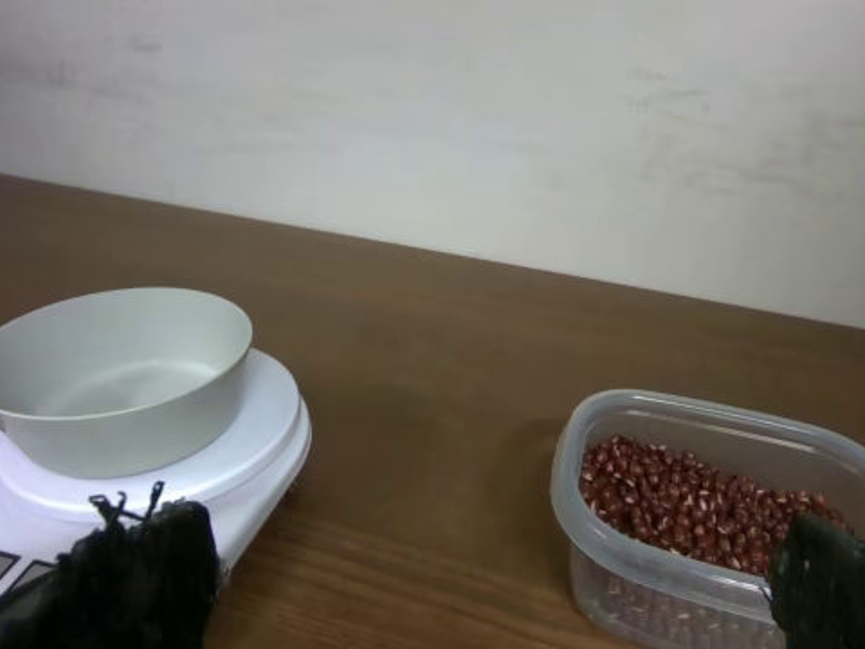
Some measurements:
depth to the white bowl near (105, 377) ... 32cm
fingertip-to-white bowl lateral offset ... left by 22cm
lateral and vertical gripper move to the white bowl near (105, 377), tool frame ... left by 22cm, down by 9cm
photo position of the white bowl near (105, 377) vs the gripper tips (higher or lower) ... higher
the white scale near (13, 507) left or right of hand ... left
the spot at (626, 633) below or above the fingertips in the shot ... below
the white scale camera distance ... 27cm
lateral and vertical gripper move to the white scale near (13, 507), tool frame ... left by 23cm, down by 12cm
